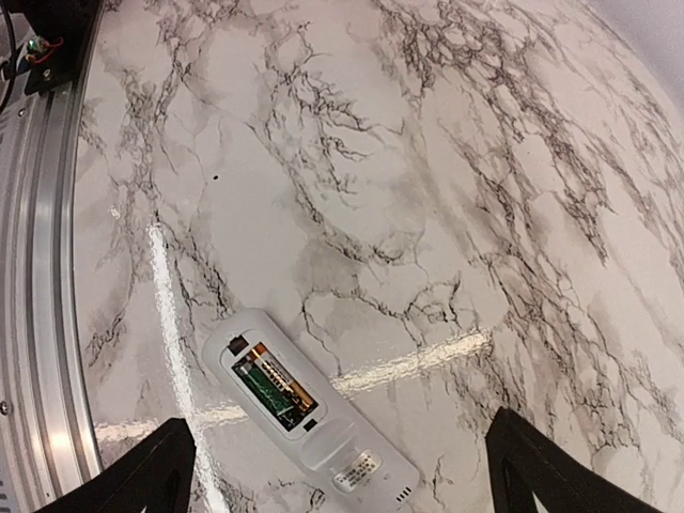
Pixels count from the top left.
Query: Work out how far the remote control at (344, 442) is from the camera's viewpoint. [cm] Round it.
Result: Looks like 17cm.
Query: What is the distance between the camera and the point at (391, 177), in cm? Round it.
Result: About 25cm from the camera.
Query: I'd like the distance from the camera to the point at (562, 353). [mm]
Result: Somewhere near 212mm.
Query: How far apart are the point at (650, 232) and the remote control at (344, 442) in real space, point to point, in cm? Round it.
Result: Approximately 32cm.
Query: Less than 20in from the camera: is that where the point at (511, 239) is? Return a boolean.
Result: True
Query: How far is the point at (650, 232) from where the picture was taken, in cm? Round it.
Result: The camera is 25cm from the point at (650, 232).
